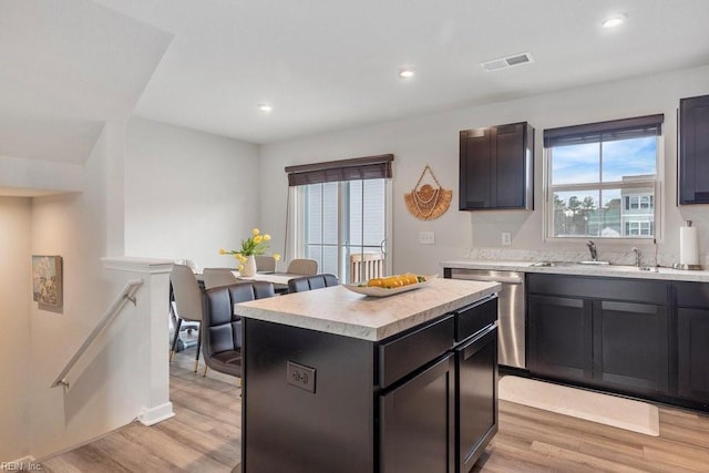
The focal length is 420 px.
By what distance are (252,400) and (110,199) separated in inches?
97.7

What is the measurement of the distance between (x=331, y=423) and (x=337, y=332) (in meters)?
0.32

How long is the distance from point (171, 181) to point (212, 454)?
11.7 feet

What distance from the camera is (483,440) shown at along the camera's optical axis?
2.12 m

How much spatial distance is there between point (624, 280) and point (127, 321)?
3.68 meters

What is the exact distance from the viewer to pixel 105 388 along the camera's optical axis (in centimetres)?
344

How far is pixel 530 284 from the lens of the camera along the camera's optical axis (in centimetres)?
345

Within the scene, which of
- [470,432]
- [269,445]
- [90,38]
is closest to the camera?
[269,445]

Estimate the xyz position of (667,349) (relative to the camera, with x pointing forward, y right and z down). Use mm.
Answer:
(2928, 2183, 788)

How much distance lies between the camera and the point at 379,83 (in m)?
3.68

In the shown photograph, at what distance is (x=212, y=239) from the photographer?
5.52 meters

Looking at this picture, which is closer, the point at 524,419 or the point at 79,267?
the point at 524,419

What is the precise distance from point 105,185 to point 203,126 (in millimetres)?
2012

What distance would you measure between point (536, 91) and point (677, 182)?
137 cm

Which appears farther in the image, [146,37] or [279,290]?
[279,290]

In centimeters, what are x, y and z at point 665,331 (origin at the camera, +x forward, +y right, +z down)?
(294, 217, 67)

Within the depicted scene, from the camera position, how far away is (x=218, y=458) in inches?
90.3

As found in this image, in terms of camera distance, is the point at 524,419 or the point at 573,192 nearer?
the point at 524,419

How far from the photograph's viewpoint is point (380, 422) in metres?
1.34

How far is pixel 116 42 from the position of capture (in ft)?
9.05

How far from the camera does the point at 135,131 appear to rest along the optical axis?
4676 millimetres

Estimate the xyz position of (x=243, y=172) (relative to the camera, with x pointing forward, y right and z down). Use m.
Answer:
(5.95, -1.58, -0.91)

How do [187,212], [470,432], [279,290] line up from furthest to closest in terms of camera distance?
[187,212]
[279,290]
[470,432]
